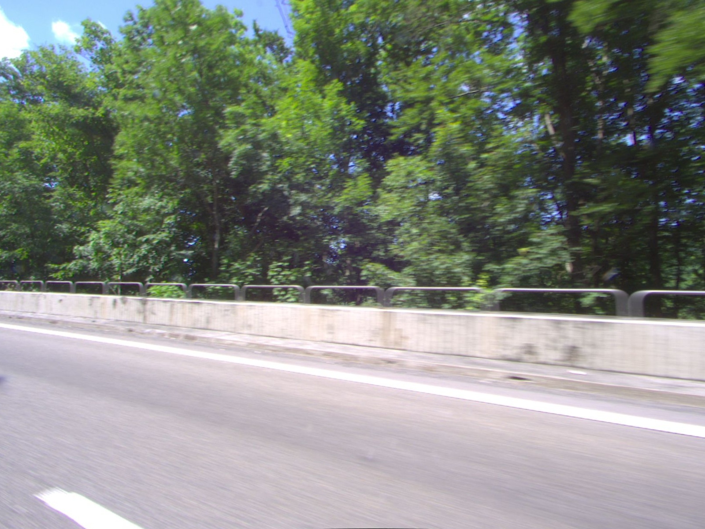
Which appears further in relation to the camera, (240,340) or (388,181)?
(388,181)

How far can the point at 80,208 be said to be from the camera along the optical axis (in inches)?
1010

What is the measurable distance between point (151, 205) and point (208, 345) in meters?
14.2

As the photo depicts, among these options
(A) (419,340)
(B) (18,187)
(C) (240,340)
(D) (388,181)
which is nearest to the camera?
(A) (419,340)

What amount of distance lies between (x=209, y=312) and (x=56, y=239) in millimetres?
18889

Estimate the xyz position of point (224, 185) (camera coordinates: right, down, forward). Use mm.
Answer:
(-5962, -3526, 20590)

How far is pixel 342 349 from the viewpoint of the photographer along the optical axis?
791 centimetres

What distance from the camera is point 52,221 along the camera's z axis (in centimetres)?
2529

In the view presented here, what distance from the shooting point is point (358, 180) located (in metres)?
16.6

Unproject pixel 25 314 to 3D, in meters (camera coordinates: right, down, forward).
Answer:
(-10.97, 1.63, 15.07)

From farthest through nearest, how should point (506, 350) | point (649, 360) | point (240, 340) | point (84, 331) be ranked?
point (84, 331)
point (240, 340)
point (506, 350)
point (649, 360)

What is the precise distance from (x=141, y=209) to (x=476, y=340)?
19.0 meters

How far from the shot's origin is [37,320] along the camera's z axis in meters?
14.3

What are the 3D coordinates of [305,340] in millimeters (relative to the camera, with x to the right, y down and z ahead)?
(-959, 1509, 8956)

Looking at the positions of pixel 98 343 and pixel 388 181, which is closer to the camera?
pixel 98 343

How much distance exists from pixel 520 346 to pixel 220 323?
705 centimetres

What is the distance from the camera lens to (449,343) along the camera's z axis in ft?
23.6

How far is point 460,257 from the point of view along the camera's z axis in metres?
14.5

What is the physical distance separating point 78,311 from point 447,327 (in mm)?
12744

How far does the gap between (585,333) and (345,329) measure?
4240 mm

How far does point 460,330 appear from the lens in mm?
7101

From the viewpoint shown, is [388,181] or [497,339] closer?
[497,339]

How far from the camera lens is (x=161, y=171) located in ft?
63.0
